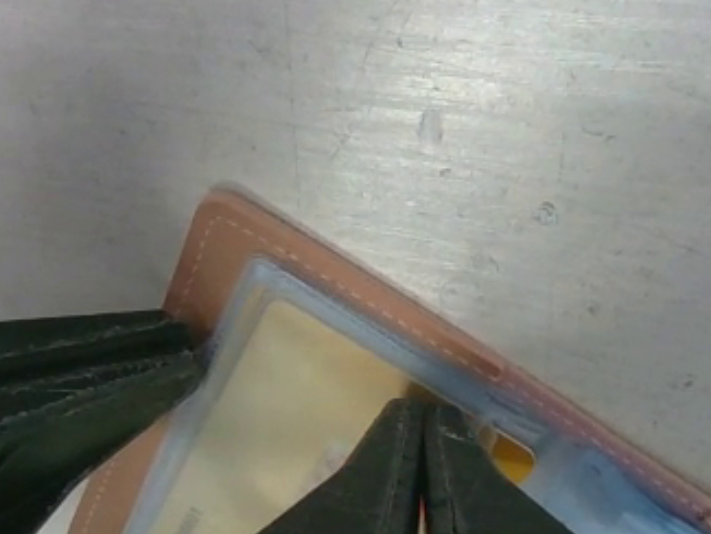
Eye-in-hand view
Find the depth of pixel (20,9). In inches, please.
I'd say 5.8 inches.
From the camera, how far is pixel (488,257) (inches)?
Roughly 5.4 inches.
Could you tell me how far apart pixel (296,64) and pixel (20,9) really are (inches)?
I get 1.9 inches.
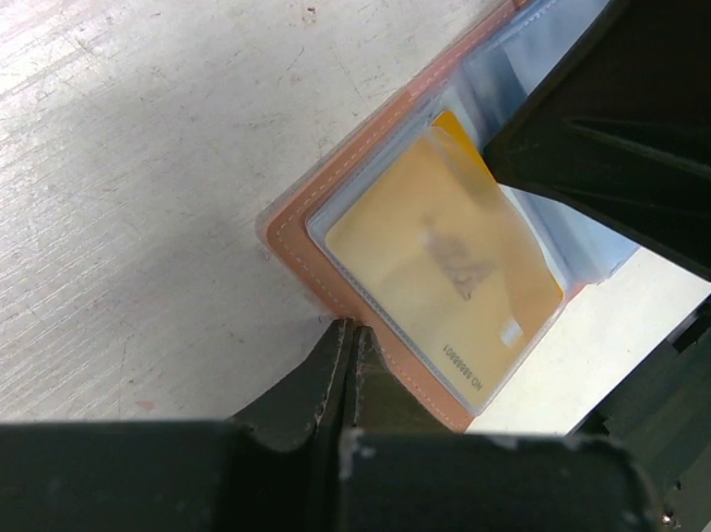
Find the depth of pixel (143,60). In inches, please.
I'd say 4.5 inches.
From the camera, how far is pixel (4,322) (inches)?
Roughly 4.5 inches.
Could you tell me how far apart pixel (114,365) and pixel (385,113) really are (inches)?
I get 3.9 inches.
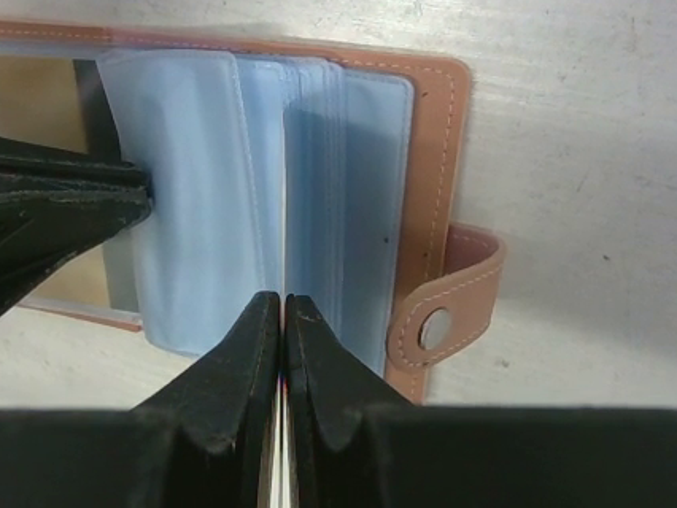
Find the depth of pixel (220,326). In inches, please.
I'd say 7.7 inches.
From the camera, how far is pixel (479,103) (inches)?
Roughly 5.8 inches.
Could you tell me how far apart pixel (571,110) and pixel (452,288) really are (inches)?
I get 1.9 inches.
